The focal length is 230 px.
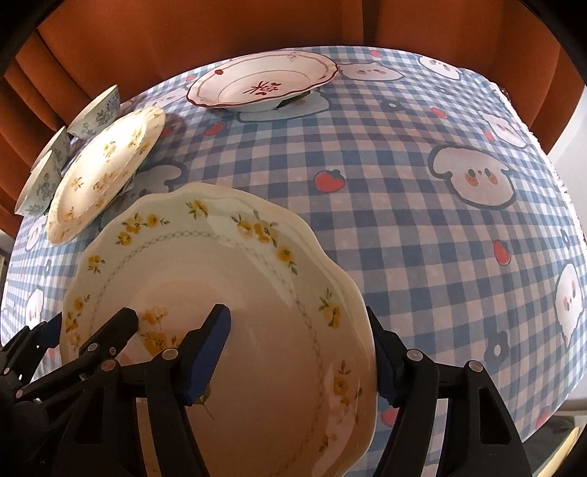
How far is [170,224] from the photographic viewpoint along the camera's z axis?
129 mm

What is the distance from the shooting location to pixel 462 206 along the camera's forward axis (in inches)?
5.63

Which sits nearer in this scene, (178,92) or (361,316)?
(361,316)

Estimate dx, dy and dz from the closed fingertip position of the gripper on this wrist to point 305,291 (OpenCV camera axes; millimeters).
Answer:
(5, -18, -23)

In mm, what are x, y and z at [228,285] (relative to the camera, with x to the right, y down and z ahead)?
(-36, 19, 124)

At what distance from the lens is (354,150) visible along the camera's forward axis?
17.2cm

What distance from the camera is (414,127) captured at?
0.600ft

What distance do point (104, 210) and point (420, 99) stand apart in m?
0.400

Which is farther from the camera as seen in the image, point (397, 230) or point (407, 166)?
point (407, 166)

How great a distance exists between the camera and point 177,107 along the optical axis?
247 mm

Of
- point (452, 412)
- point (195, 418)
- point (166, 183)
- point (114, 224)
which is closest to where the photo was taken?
point (452, 412)

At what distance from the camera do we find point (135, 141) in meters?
0.207

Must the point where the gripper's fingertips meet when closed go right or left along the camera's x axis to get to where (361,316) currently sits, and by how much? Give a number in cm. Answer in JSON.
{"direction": "right", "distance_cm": 2.7}

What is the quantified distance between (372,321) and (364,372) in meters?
0.024

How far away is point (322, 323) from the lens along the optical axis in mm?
100

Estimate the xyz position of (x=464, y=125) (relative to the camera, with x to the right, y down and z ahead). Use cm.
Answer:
(21.4, -15.6, 18.5)

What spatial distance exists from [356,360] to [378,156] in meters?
0.158

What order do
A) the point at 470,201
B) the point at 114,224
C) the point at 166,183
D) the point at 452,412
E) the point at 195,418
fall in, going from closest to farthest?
the point at 452,412, the point at 195,418, the point at 114,224, the point at 470,201, the point at 166,183

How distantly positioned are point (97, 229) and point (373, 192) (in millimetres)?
267

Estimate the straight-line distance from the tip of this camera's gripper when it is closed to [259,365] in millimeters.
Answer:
36

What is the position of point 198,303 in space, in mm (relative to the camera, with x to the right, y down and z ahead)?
(-56, 31, 125)

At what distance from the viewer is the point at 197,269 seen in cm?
12.9

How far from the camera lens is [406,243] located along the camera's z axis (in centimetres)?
13.6

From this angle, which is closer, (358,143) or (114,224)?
(114,224)

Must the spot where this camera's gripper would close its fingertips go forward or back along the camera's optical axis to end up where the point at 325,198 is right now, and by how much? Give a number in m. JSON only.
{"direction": "forward", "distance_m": 0.026}

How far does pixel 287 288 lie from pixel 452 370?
8.7cm

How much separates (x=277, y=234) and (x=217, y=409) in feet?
0.342
